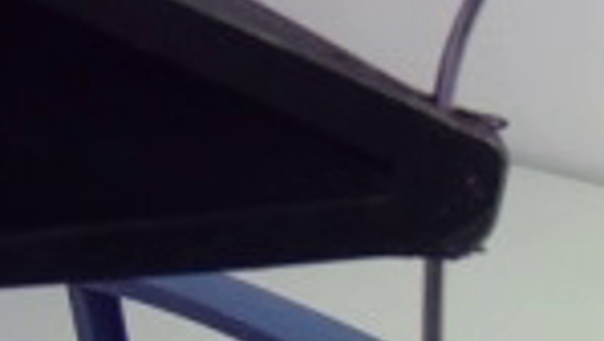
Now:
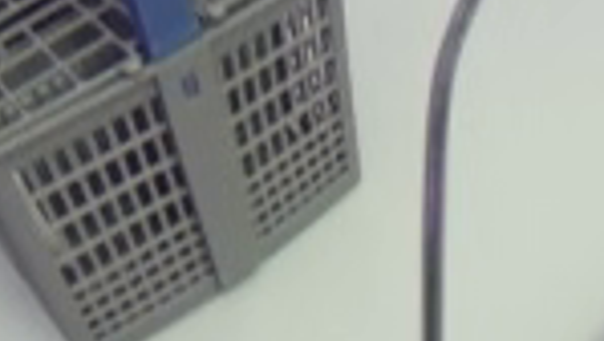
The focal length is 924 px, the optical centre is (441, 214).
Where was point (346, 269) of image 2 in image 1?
out of view
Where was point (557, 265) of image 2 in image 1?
out of view
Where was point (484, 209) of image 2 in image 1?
out of view
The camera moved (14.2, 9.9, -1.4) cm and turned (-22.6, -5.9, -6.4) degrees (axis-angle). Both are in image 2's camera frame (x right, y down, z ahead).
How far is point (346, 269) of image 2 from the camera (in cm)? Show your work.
Match in image 1: out of view, so can't triangulate
Depth by eye ≈ 36.7 cm
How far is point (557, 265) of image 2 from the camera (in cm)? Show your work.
Match in image 1: out of view, so can't triangulate
Depth by eye ≈ 36.5 cm
